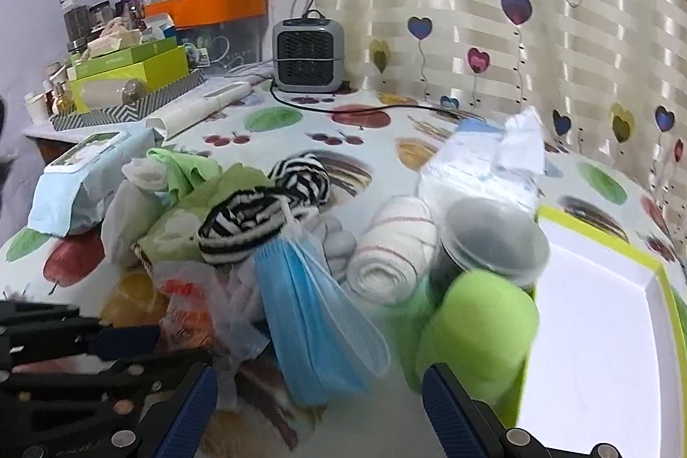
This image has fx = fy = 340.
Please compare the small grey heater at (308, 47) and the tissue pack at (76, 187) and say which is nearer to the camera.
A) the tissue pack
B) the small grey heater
A
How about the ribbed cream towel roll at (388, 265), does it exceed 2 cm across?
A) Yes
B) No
A
